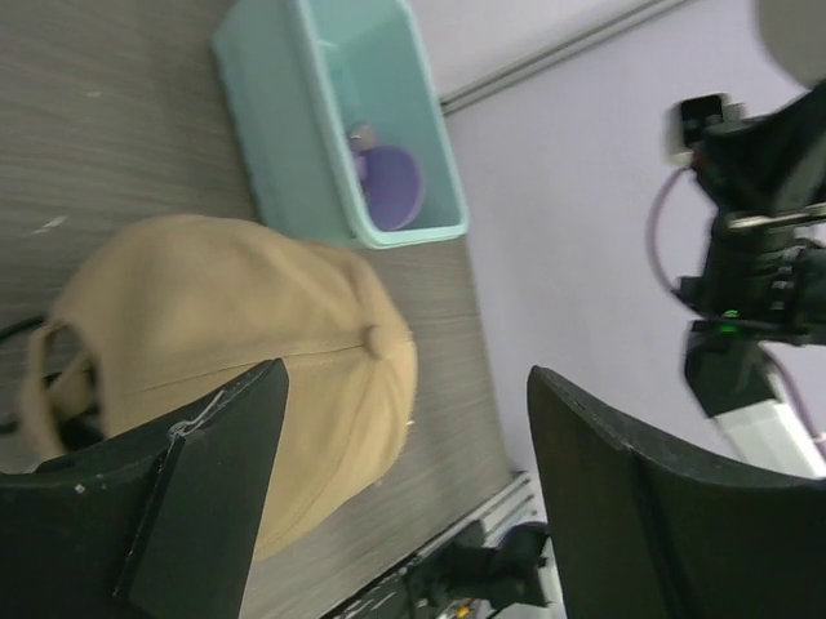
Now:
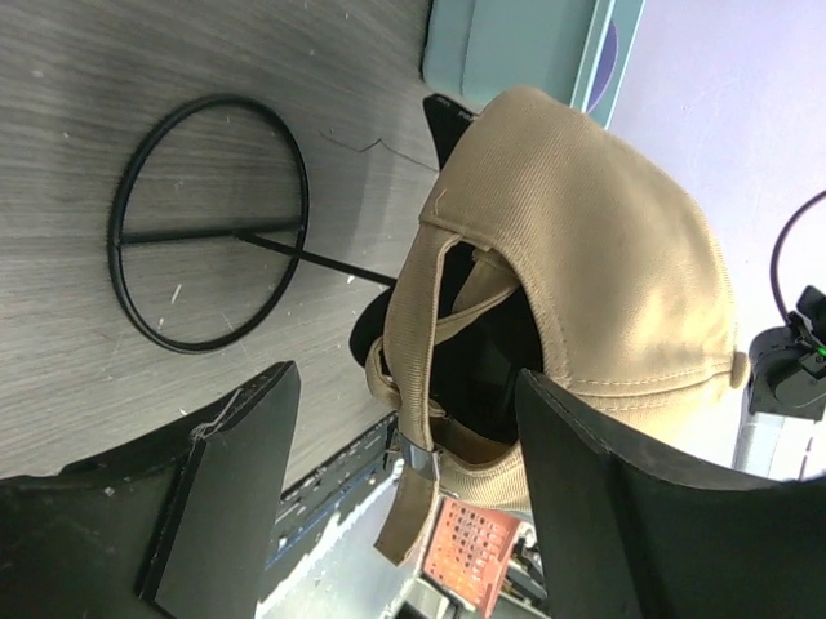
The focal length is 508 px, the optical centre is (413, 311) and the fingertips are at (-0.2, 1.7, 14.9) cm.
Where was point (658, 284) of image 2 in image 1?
[185, 294]
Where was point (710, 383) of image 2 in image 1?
[312, 360]
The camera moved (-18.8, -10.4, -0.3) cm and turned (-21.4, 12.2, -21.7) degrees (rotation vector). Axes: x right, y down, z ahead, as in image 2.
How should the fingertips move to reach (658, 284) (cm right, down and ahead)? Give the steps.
Same point in image 1: (185, 294)
Lens distortion: small
Corrected for the turn = (185, 294) rotated by (21.4, -12.2, 21.7) degrees = (69, -58)
Parallax in x = 69 - 658 = -589 px
Pixels from centre = 69 - 413 = -344 px
Depth = (focal length · move right - pixels from centre · move ahead) / parallax = (508 · (-18.8) - (-344) · (-0.3)) / (-589) = (-9550.4 - 103.2) / (-589) = -9653.6 / (-589) = 16.4 cm
Right of the camera = (x - centre x) · depth / focal length = (658 - 413) · 16.4 / 508 = 7.9 cm
Down from the camera = (y - centre y) · depth / focal length = (284 - 311) · 16.4 / 508 = -0.9 cm
From the fingertips = (right, down, depth) - fingertips = (7.9, -0.9, 16.4) - (-0.2, 1.7, 14.9) = (8.1, -2.6, 1.5) cm
Would closing now pinch that exact spot? no
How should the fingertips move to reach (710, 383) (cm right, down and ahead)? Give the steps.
Same point in image 1: (312, 360)
Lens distortion: small
Corrected for the turn = (312, 360) rotated by (21.4, -12.2, 21.7) degrees = (212, 97)
Parallax in x = 212 - 710 = -498 px
Pixels from centre = 212 - 413 = -201 px
Depth = (focal length · move right - pixels from centre · move ahead) / parallax = (508 · (-18.8) - (-201) · (-0.3)) / (-498) = (-9550.4 - 60.3) / (-498) = -9610.7 / (-498) = 19.3 cm
Right of the camera ≈ 11.5 cm
Down from the camera ≈ 2.8 cm
From the fingertips = (right, down, depth) - fingertips = (11.5, 2.8, 19.3) - (-0.2, 1.7, 14.9) = (11.7, 1.1, 4.4) cm
Would closing now pinch that exact spot? no
